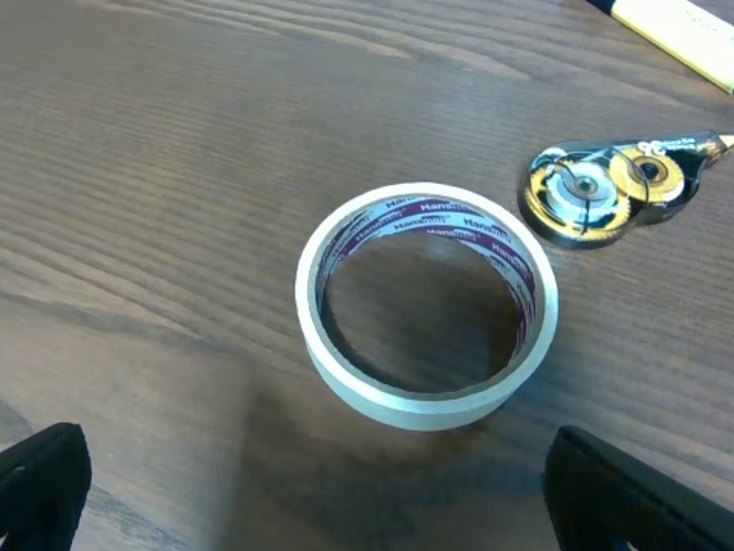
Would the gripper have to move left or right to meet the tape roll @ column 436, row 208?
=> Right!
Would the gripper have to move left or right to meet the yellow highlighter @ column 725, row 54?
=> Right!
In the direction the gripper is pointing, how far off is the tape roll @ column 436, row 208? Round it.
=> It's 12 cm.
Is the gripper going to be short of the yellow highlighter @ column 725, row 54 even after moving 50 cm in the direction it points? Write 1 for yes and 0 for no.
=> 0
